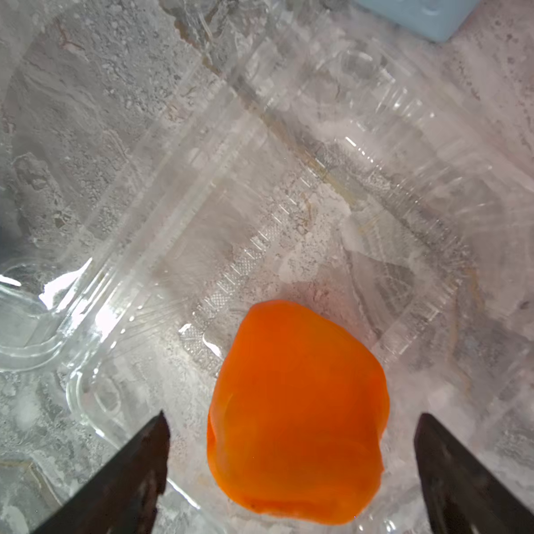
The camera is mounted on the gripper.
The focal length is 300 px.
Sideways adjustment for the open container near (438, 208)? Right: 7.6 centimetres
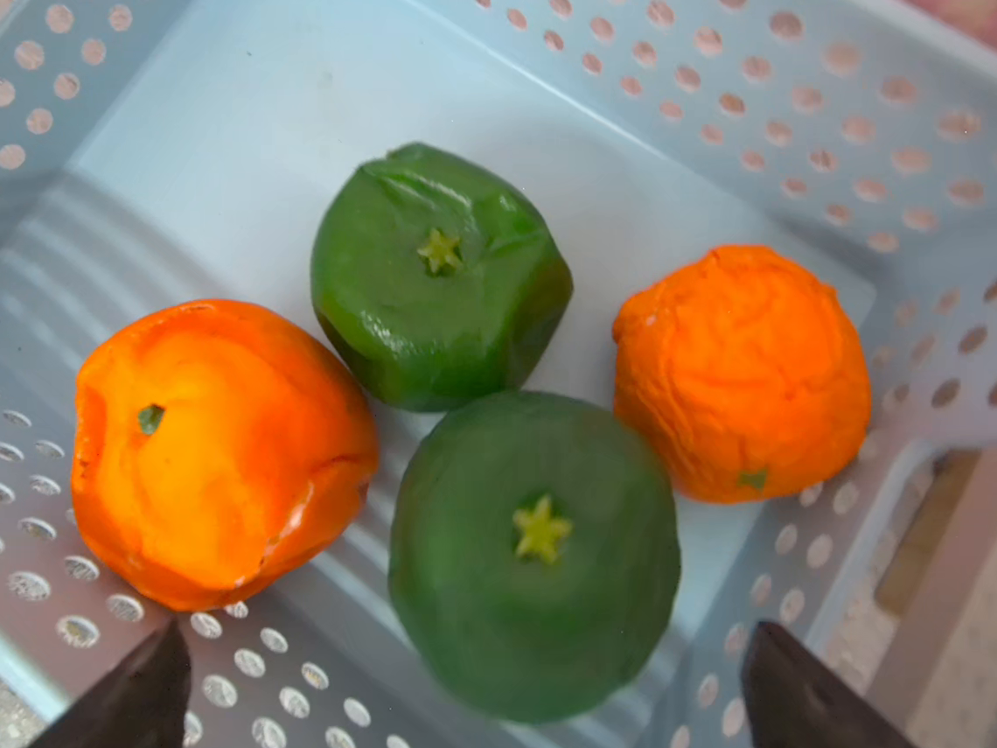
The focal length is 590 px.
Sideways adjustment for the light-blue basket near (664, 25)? Right: 5.8 centimetres
